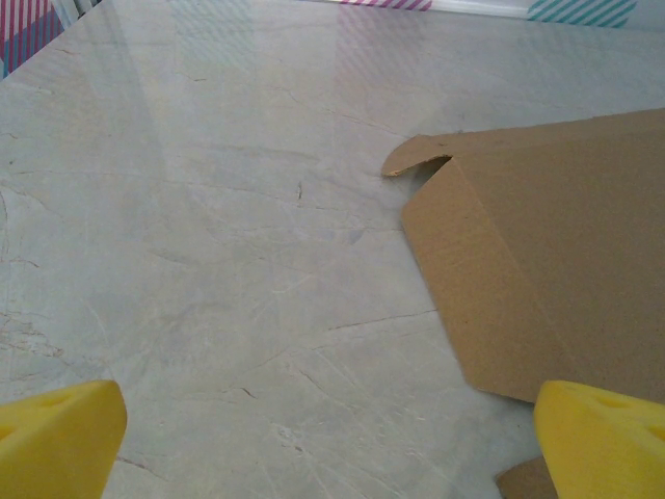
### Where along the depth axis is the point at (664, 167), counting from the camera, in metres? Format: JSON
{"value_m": 0.207}

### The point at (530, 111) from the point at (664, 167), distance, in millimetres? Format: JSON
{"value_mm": 92}

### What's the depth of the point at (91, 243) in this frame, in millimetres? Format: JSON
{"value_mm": 192}

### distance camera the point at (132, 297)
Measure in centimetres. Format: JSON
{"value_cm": 17.4}

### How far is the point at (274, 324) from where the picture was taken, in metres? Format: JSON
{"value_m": 0.168}

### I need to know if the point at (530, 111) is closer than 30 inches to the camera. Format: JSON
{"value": true}

